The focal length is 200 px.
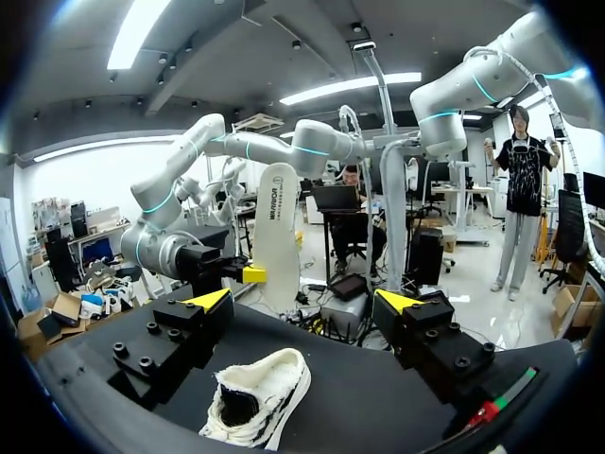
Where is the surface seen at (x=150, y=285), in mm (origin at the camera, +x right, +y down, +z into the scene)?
(-1922, 793, 1862)

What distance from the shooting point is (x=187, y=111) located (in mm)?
3727

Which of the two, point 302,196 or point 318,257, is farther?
point 302,196

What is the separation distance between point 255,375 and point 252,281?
162mm

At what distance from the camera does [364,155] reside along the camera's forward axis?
0.88 metres

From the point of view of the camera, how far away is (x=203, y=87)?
10.433 ft

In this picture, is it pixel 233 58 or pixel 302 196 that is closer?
pixel 233 58

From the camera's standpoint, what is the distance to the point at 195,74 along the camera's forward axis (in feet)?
8.46

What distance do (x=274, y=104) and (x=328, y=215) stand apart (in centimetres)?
435.6

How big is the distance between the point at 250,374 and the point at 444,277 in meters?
2.10

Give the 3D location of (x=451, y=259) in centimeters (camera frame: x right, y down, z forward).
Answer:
(171.1, 44.1, 184.1)

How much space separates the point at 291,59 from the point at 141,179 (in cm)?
386.8

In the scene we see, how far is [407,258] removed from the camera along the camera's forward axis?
51.21 inches

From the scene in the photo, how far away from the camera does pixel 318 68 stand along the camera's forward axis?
3243 mm

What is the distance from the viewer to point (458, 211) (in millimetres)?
2840

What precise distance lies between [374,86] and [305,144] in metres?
4.45

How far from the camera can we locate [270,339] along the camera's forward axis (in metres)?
0.36

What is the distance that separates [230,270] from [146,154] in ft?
16.03

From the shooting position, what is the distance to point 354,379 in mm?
243

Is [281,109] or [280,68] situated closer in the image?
[280,68]

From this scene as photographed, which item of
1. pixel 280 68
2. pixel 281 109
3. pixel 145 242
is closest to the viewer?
pixel 145 242

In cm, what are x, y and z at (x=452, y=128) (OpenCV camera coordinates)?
(34.9, -22.1, 33.7)

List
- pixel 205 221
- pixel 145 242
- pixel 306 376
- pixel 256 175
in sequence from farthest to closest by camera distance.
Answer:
pixel 256 175 → pixel 205 221 → pixel 145 242 → pixel 306 376
